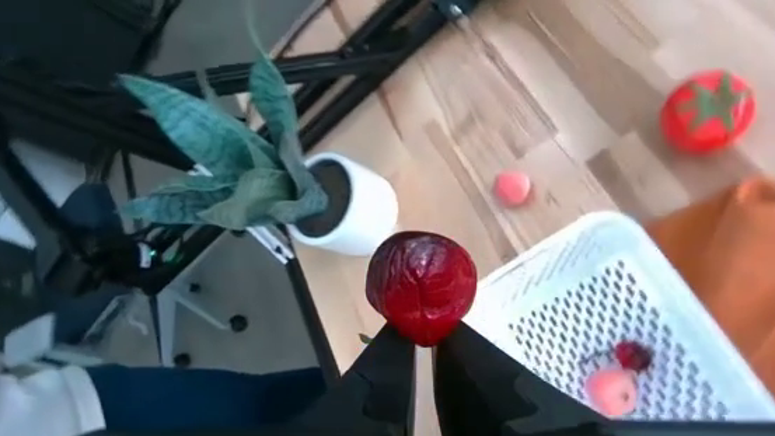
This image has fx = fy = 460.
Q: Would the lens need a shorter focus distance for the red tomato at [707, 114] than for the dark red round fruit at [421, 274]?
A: no
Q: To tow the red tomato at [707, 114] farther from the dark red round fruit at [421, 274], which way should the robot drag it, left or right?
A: right
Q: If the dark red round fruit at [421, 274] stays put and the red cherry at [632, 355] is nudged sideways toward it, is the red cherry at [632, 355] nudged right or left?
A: left
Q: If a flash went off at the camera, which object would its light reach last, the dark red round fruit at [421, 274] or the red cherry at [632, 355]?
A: the red cherry
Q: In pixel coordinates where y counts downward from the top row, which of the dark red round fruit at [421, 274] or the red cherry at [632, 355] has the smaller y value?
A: the dark red round fruit
